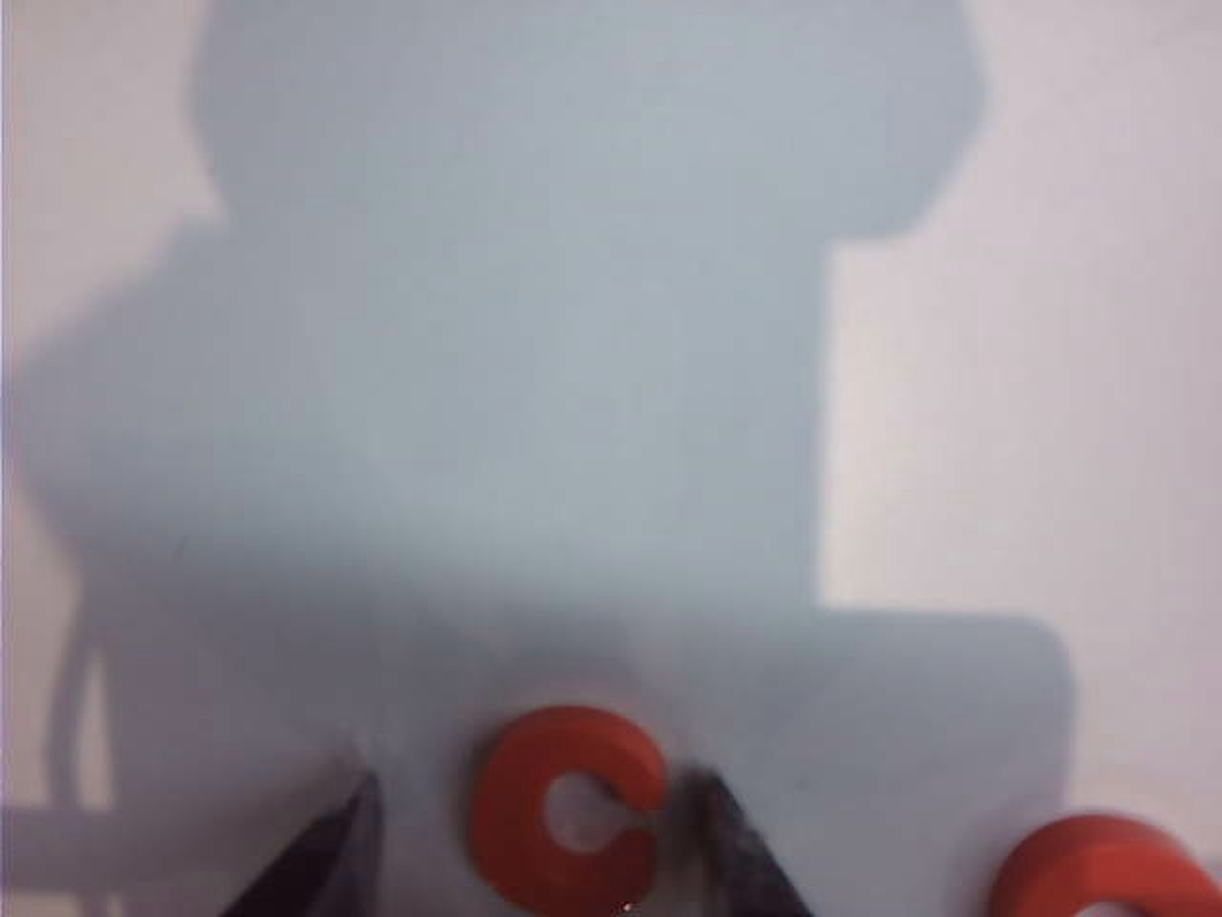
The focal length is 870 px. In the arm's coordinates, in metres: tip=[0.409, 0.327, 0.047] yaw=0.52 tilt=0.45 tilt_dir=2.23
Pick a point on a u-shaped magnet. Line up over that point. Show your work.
U-shaped magnet: pixel (548, 879)
Going straight down, the gripper lands at: (544, 784)
Offset right in the picture ≈ 0.000 m
Offset up in the picture ≈ -0.012 m
Picture right, in the arm's axes = (cos(yaw), sin(yaw)) = (cos(0.52), sin(0.52)) = (0.868, 0.497)
Picture up, in the arm's axes = (-sin(yaw), cos(yaw)) = (-0.497, 0.868)
Move = offset right * picture right + offset up * picture up = 0.000 * (0.868, 0.497) + (-0.012) * (-0.497, 0.868) = (0.006, -0.010) m
Target = tip + move = (0.409, 0.327) + (0.006, -0.010) = (0.415, 0.317) m
Distance to move = sqrt(0.006^2 + (-0.010)^2) = 0.012 m
Lined up to begin with (within 0.02 m)? 0.012 < 0.02, so yes
